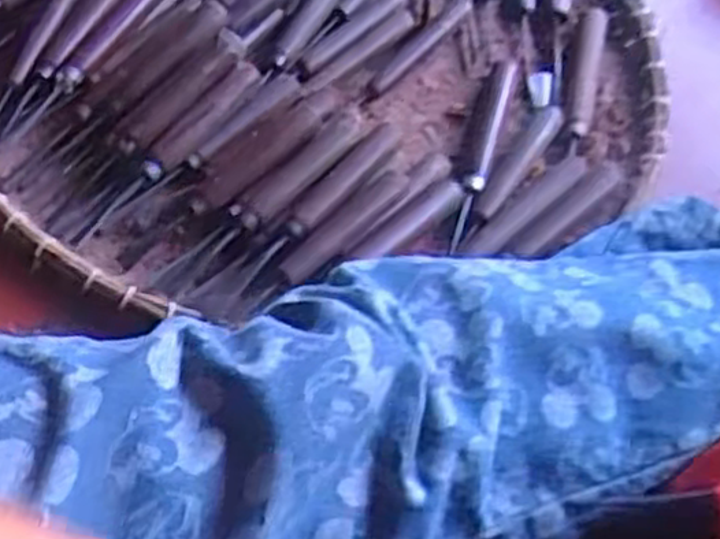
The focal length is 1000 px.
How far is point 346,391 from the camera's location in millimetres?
426

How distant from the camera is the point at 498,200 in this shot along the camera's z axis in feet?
2.177

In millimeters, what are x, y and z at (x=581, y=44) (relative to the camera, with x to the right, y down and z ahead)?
(157, -162, 730)

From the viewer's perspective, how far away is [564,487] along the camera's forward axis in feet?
1.725

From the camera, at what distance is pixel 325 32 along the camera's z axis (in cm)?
70.6

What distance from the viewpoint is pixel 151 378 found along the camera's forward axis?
414 mm

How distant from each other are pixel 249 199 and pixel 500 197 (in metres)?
0.163

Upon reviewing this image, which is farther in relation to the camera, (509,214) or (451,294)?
(509,214)

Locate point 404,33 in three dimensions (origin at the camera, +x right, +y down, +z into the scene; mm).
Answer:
(33, -172, 728)

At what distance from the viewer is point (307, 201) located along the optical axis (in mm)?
619

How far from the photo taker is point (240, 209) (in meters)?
0.620

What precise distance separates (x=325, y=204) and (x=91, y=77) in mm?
187

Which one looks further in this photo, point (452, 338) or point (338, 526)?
point (452, 338)

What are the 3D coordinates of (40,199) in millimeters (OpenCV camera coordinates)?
(-204, -44, 622)

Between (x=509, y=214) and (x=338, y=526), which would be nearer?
(x=338, y=526)

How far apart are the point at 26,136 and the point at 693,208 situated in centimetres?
42.2

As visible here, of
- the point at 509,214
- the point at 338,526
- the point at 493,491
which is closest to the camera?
the point at 338,526

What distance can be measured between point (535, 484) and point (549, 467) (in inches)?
0.43

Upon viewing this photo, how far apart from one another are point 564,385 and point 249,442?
0.598ft

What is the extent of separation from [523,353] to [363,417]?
0.371ft

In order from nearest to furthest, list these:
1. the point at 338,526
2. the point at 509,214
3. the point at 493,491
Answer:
the point at 338,526
the point at 493,491
the point at 509,214

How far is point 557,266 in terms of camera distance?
58.5 cm

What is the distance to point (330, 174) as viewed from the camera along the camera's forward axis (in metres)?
0.632
